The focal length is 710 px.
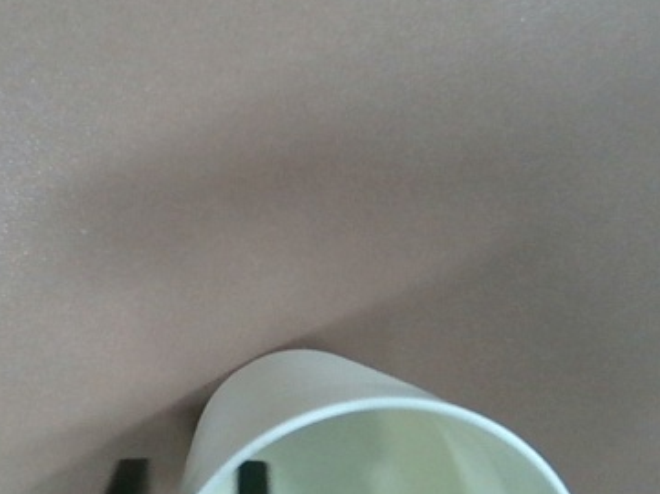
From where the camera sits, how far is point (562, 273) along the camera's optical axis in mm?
214

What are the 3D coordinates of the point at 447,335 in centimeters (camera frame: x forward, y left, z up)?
(20.8, -3.3, -2.5)

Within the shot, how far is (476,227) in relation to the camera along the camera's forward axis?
0.207m

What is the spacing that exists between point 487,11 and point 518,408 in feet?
0.371

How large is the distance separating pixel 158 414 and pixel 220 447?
0.070 m

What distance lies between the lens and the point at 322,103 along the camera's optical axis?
19.5 centimetres

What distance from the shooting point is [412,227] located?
0.666 ft

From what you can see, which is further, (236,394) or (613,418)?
(613,418)

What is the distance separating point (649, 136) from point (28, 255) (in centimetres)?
17.8

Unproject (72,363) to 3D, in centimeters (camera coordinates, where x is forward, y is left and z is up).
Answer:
(18.5, 7.0, -3.2)

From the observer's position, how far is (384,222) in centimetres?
20.1

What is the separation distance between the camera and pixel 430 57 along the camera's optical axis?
0.200m

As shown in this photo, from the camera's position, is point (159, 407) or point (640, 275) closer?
point (159, 407)

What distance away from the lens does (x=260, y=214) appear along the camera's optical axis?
193 mm

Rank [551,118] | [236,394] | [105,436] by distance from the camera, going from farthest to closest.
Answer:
[551,118]
[105,436]
[236,394]

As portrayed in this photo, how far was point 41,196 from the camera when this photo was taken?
0.590 ft

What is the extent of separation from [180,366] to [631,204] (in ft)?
0.451

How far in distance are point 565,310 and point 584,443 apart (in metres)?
0.041

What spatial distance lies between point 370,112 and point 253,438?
0.108 m

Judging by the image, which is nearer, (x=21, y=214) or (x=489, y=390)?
(x=21, y=214)

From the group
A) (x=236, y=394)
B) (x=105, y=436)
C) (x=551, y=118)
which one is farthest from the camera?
(x=551, y=118)

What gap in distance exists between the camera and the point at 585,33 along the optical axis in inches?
8.25

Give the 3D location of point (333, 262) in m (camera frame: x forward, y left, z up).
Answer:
(0.199, 0.000, -0.004)
